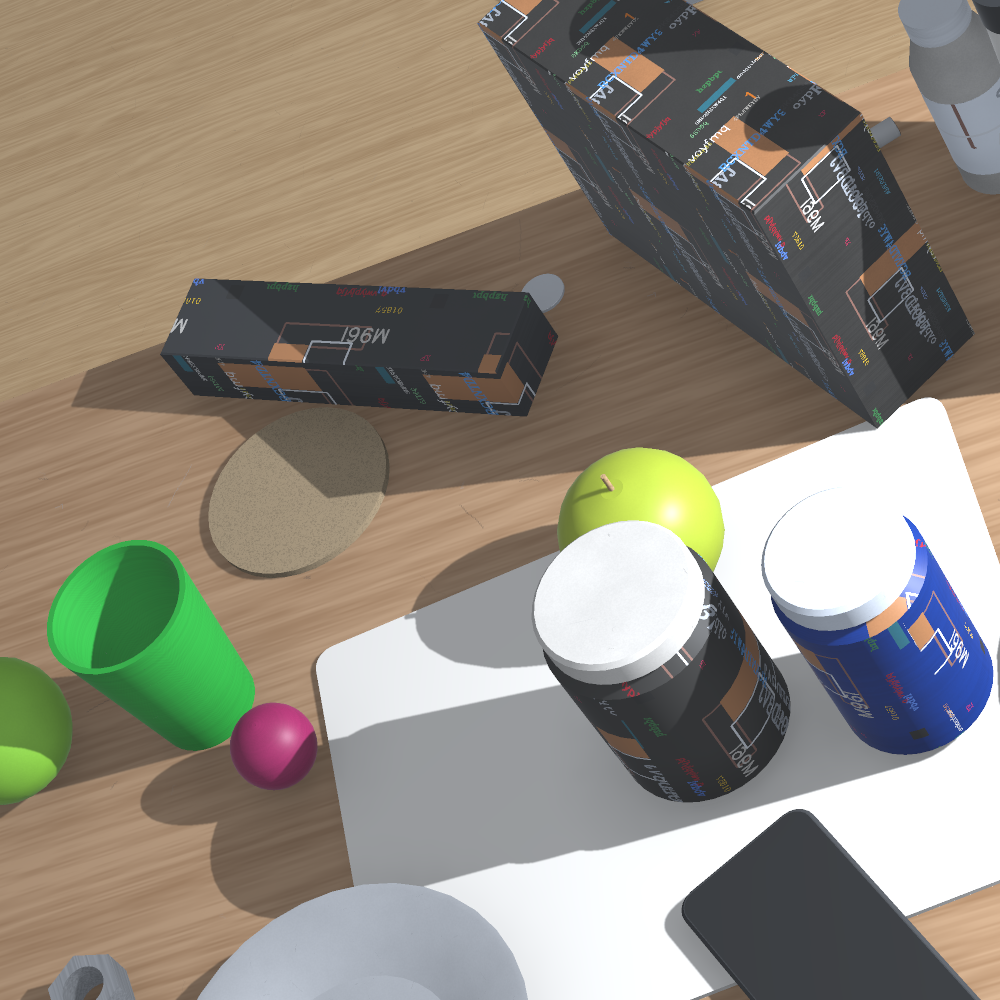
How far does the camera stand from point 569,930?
4.729 ft

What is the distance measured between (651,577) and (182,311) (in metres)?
0.41

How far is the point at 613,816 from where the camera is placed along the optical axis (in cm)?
146.5

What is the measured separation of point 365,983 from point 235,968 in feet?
0.20

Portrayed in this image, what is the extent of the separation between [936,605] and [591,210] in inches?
15.27

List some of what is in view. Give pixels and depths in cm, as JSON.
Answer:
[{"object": "cup", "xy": [176, 669], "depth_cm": 152.7}, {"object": "coin", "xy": [545, 291], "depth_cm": 165.4}]

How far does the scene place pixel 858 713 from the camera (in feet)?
4.58

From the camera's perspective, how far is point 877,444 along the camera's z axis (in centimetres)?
151.8

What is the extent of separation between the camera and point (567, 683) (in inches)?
54.80

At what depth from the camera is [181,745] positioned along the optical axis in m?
1.58

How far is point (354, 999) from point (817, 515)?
0.30 meters

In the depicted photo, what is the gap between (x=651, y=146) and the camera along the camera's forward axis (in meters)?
1.45

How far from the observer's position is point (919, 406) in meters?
1.52

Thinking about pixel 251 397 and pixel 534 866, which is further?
pixel 251 397

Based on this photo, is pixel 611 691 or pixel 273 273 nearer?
pixel 611 691

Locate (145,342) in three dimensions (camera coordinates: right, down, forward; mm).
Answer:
(-292, -130, 2790)

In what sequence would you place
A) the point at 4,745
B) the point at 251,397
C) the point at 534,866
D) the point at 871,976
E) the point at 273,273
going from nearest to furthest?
the point at 871,976, the point at 534,866, the point at 4,745, the point at 251,397, the point at 273,273

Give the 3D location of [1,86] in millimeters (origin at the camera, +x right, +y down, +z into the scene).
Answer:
(-449, -372, 3051)
